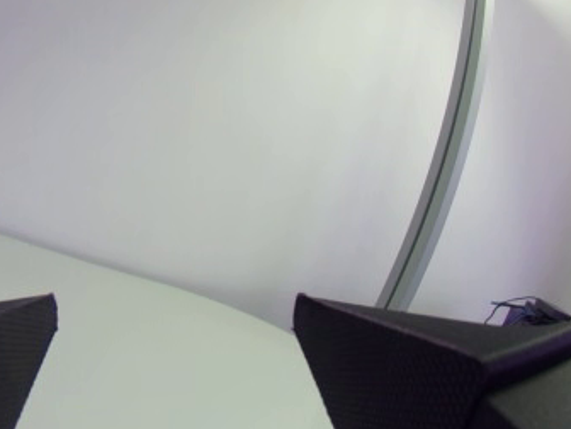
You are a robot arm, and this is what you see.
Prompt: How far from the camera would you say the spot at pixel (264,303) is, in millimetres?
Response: 920 mm

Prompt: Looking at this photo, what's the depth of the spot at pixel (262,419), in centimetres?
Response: 48.9 cm

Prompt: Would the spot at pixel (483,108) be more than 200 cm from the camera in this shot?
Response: No

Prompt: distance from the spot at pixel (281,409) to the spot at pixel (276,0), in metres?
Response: 0.790 m

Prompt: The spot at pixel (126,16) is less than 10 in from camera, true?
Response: No

